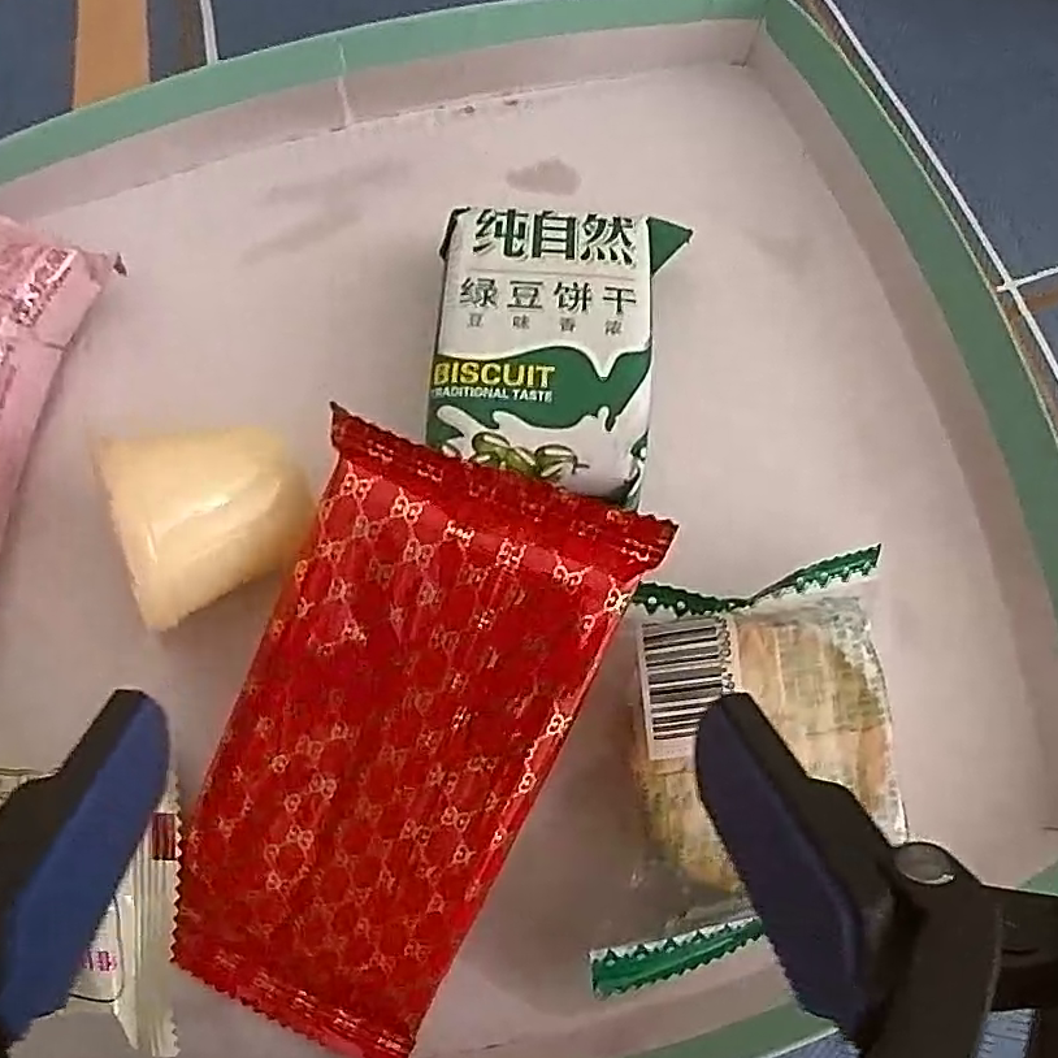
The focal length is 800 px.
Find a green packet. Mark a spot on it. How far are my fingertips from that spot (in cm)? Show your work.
Where the fingertips would meet: at (428, 701), depth ≈ 12.9 cm
Green packet: at (542, 359), depth ≈ 14.4 cm
Forward = object depth − fingertip depth = 14.4 − 12.9 = 1.5 cm
Right of the fingertips ≈ 2.1 cm
Down from the fingertips ≈ -5.9 cm
Distance = √(forward² + right² + down²) = √(1.5² + 2.1² + (-5.9)²) = 6.4 cm
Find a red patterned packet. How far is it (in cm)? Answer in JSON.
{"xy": [449, 611], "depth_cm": 12.9}
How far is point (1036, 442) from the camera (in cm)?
13.5
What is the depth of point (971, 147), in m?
0.188
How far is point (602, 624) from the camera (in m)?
0.126
